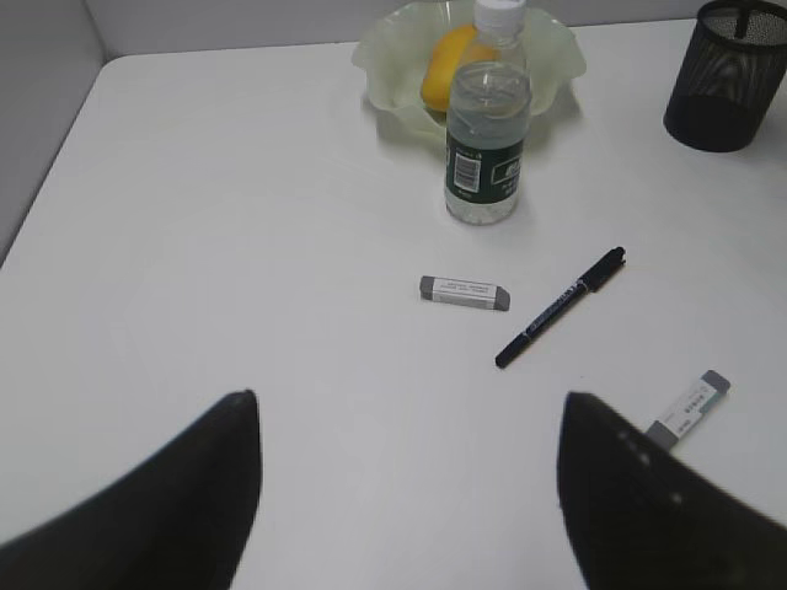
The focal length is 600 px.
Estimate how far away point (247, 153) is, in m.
0.57
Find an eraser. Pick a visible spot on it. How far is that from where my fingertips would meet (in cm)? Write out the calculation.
Where the fingertips would meet: pixel (407, 452), depth ≈ 12.0 cm
Eraser: pixel (485, 295), depth ≈ 43.1 cm
Forward = object depth - fingertip depth = 43.1 - 12.0 = 31.1 cm
Right of the fingertips ≈ 6.2 cm
Down from the fingertips ≈ -1.9 cm
Distance = √(forward² + right² + down²) = √(31.1² + 6.2² + (-1.9)²) = 31.8 cm
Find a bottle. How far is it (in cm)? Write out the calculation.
Location: (490, 86)
Edges: (448, 110), (529, 113)
Span in pixels = √((529 - 448)² + (113 - 110)²) = 81 px
Physical span ≈ 5.6 cm
Distance = focal length · physical span / span in pixels = 600 · 5.6 / 81 = 41.5 cm
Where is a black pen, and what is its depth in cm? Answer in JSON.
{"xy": [592, 282], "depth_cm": 43.7}
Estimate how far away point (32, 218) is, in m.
0.52
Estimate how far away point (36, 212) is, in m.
0.52
